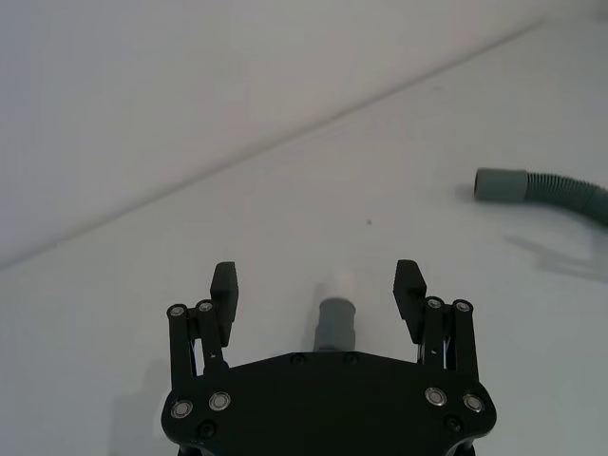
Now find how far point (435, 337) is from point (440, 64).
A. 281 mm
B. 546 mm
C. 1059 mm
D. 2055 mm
B. 546 mm

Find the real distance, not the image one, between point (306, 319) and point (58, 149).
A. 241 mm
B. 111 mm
A. 241 mm

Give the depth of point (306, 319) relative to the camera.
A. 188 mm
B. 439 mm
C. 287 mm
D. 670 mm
C. 287 mm

